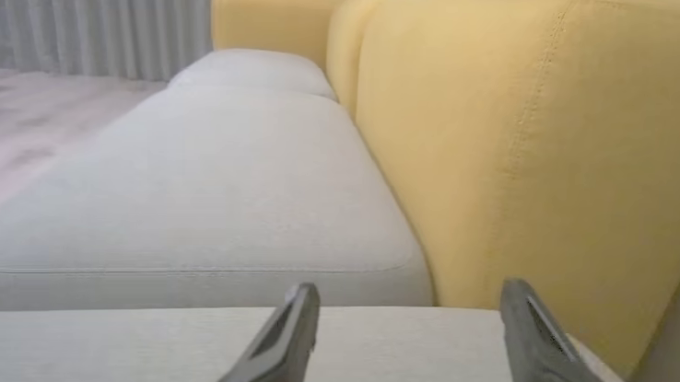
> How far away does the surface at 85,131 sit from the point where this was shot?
Roughly 218.0 cm from the viewpoint.
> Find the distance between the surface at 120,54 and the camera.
About 347.4 cm from the camera.
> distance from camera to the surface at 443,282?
I'd estimate 58.3 cm.
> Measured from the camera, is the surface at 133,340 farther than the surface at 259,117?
Nope
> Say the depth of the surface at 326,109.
The camera is 132.7 cm from the surface at 326,109.
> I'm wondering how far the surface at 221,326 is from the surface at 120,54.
About 355.5 cm.
